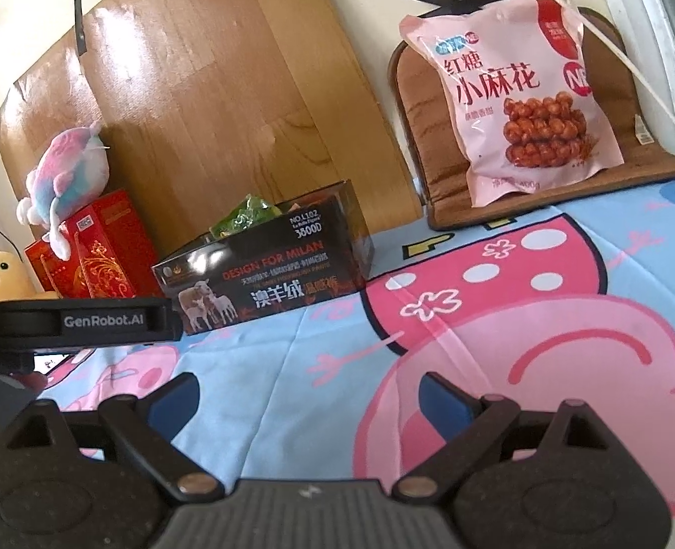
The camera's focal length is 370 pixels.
Estimate the real-world distance between the spot at <215, 108> and the spot at <59, 58>.
A. 8 cm
B. 4 cm
C. 17 cm
D. 37 cm
D
Estimate the real-world distance between the spot at <476, 246> and the spot at <277, 461>.
A. 24 cm
B. 11 cm
C. 5 cm
A
Estimate the real-world distance between the spot at <177, 202> and the spot at <222, 297>.
A. 57 cm
B. 29 cm
B
What distance is the spot at <215, 108> from the camera at?
A. 30 cm
B. 47 cm
B
If I'm looking through this camera, how far away is the spot at <476, 246>?
A. 21 cm
B. 31 cm
C. 71 cm
D. 47 cm
B
Which of the spot at <192, 217> and the spot at <277, 461> is at the greater distance from the camera?
A. the spot at <277, 461>
B. the spot at <192, 217>
B
In this picture, how far from the camera is the spot at <177, 202>?
A. 55 cm
B. 87 cm
A
